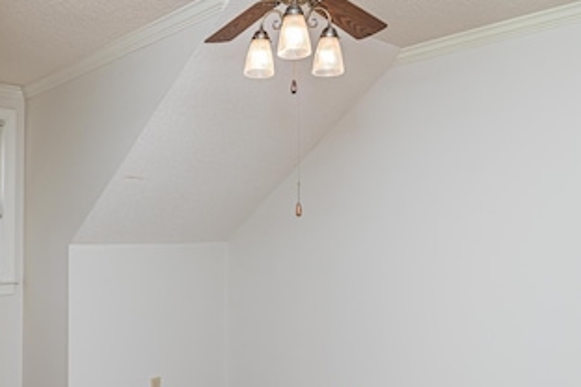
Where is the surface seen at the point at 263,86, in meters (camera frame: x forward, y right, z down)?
(3.14, -0.15, -0.53)

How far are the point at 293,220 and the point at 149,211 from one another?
0.92 meters

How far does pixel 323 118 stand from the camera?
355cm

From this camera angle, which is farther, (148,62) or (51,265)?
(51,265)

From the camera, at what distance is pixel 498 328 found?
295 centimetres

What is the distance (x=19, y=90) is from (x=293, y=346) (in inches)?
97.0

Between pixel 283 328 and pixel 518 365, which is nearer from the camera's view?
pixel 518 365

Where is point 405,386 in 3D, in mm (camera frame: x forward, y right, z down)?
(3233, 606, 1042)

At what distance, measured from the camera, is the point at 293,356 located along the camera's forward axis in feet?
12.4

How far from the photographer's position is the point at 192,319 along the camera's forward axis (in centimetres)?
401

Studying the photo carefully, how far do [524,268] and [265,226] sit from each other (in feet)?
5.50

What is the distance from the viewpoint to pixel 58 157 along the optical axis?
3559 mm

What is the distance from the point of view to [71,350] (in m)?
3.33

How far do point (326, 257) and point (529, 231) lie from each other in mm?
1162

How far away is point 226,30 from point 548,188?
166cm

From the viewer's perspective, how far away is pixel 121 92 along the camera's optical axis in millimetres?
3116

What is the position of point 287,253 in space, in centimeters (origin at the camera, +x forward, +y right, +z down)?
(387, -3, 40)

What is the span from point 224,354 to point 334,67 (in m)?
2.86

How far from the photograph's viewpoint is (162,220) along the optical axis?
363 cm

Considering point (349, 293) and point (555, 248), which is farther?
point (349, 293)

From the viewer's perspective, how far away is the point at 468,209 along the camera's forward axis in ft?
10.2
